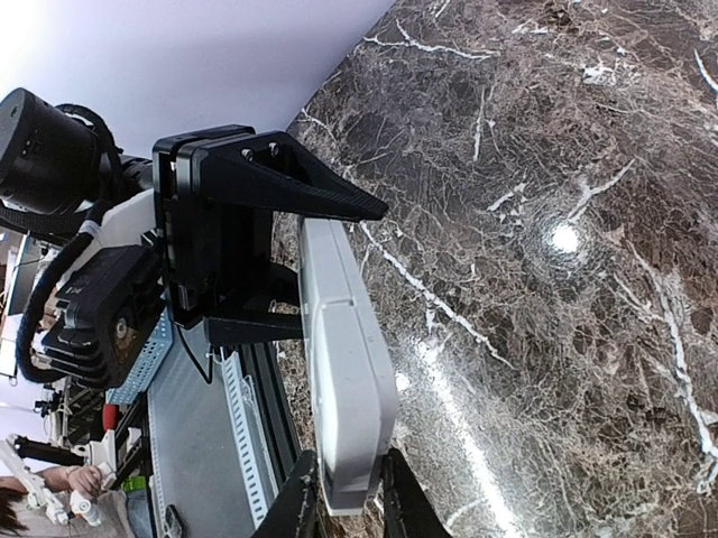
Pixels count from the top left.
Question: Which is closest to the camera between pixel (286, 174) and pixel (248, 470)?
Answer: pixel (286, 174)

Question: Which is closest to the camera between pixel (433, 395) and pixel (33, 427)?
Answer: pixel (433, 395)

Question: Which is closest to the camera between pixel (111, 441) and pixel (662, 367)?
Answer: pixel (662, 367)

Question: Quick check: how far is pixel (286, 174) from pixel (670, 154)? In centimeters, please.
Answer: roughly 26.3 cm

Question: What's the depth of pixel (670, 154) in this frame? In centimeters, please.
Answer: roughly 19.9 cm

